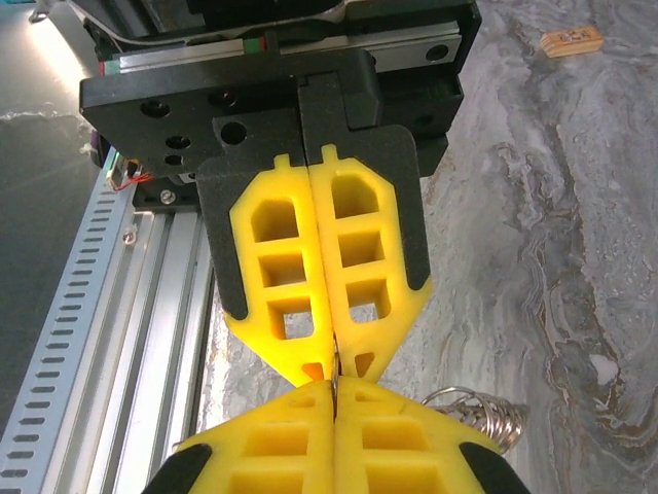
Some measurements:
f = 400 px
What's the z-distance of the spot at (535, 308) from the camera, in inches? 12.3 in
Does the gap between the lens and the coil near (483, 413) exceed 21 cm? yes
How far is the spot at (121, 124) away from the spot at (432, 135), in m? 0.096 m
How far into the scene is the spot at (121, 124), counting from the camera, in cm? 10.0 cm
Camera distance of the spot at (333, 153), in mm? 96 mm
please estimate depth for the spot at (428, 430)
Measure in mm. 67 mm
